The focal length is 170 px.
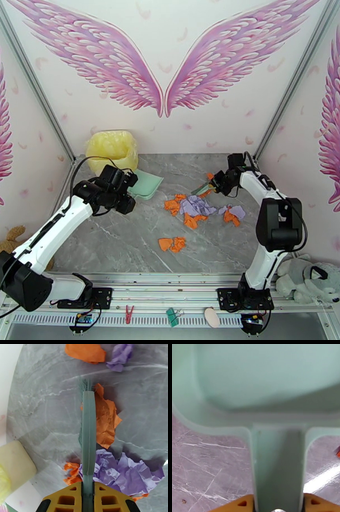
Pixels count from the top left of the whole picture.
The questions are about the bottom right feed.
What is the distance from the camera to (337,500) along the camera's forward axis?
0.285m

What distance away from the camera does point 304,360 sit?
9.0 cm

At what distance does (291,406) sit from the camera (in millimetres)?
96

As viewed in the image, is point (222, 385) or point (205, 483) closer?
point (222, 385)

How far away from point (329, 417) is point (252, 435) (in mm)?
47

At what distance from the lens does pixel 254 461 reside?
6.9cm

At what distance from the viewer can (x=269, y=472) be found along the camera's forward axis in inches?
2.73

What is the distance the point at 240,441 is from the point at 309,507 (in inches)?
8.91

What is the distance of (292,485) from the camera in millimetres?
69

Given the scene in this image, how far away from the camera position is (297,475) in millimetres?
68

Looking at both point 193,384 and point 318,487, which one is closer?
point 193,384

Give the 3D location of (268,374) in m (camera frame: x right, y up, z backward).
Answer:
(0.007, 0.032, -0.095)

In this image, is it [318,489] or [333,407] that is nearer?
[333,407]

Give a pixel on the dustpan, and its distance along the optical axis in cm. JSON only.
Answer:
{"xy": [284, 355], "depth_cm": 9.1}

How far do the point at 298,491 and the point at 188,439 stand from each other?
10.67 inches

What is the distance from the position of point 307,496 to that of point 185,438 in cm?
27.0

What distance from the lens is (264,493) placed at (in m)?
0.072

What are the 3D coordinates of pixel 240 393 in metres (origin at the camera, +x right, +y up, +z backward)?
(-0.010, 0.021, -0.100)
